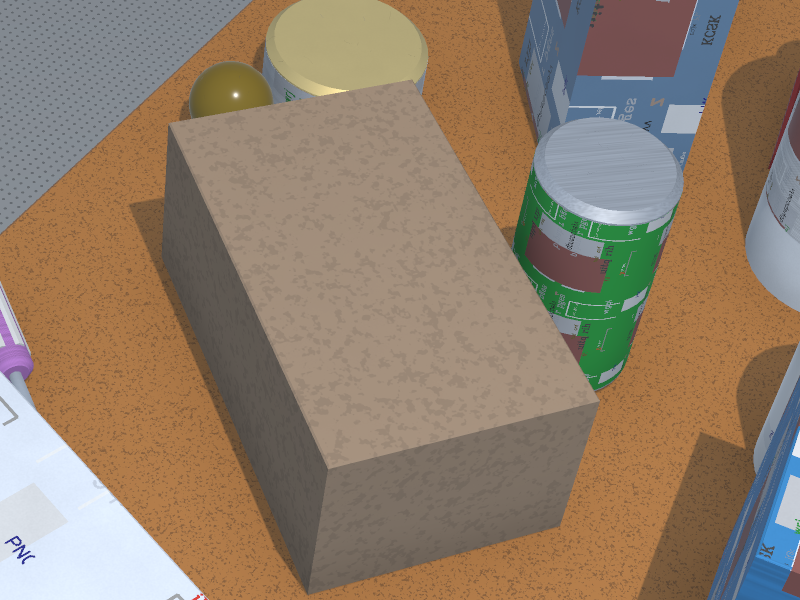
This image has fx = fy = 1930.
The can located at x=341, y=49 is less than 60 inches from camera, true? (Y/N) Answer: Y
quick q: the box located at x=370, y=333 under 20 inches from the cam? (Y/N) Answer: N
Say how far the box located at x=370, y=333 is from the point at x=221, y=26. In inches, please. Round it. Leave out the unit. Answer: 60
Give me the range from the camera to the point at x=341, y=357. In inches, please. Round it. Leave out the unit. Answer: 31
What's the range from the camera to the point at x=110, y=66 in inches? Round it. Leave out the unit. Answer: 86
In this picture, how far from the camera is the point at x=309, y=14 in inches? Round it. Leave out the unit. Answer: 40
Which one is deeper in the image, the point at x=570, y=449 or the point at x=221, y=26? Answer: point at x=221, y=26
